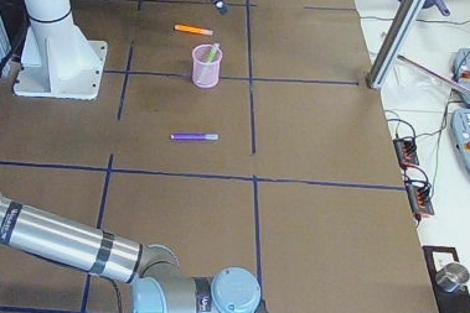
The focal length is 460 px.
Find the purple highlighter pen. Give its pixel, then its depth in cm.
(174, 136), 132.0 cm
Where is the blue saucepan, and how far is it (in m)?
(434, 1), 1.765 m
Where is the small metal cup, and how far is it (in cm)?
(453, 276), 109.1 cm
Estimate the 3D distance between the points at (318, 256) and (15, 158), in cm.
84.2
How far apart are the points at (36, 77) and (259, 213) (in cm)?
81.6
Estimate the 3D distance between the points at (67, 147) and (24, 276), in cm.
39.6
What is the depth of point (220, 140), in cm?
131.3
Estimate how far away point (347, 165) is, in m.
1.266
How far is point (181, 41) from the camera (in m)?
1.567
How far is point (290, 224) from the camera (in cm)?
115.5
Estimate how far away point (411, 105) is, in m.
1.546
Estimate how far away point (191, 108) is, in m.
1.389
